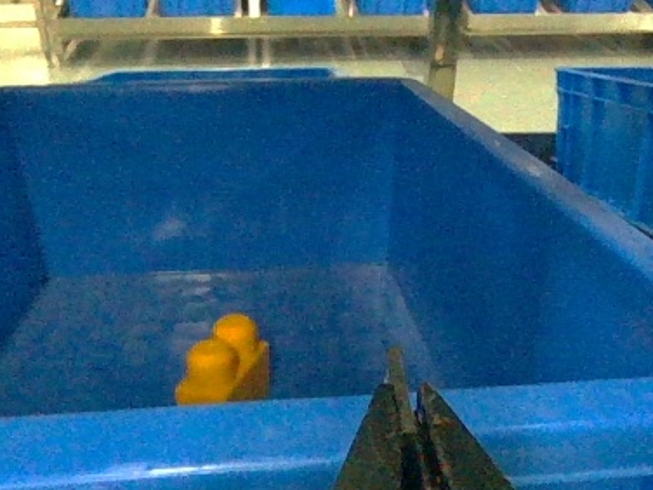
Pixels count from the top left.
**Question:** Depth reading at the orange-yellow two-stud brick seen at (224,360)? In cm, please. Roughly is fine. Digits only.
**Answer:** 40

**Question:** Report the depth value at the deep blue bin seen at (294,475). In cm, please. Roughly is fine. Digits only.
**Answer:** 14

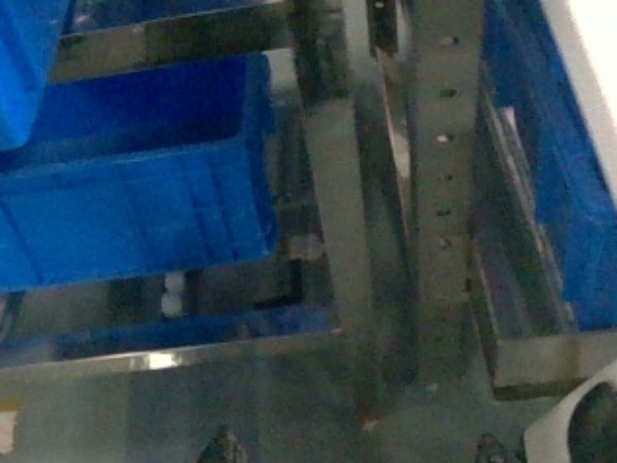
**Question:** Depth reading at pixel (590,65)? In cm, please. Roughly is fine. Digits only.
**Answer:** 36

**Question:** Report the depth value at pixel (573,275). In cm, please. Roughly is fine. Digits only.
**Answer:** 68

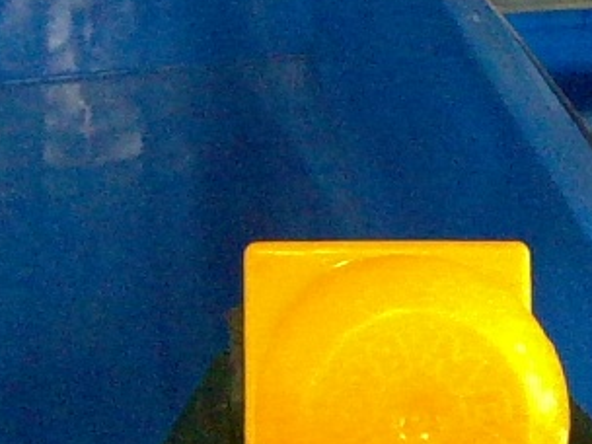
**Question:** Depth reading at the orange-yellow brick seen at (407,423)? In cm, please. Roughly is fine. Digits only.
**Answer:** 6

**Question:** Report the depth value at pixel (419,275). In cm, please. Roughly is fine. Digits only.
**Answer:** 7

